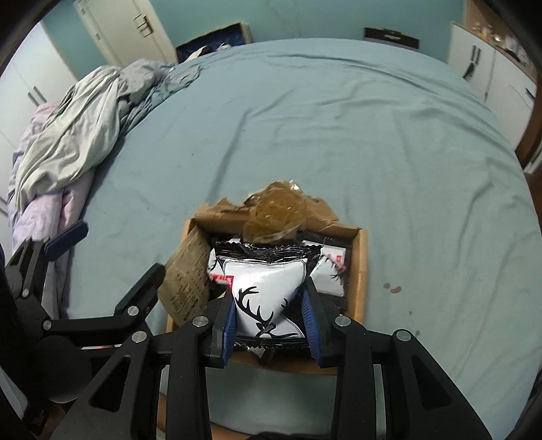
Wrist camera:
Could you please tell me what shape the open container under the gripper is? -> Roughly square
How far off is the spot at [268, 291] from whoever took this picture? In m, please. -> 0.104
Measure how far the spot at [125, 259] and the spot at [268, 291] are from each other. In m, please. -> 0.298
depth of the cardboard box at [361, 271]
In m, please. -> 0.147
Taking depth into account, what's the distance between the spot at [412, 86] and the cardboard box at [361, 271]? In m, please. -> 0.492
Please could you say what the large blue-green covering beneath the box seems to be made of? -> It seems to be made of fabric.
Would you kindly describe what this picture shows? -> A black gripper holds a shiny black and white packet over an open brown box of other packets, on a bed covered with a blue-green sheet.
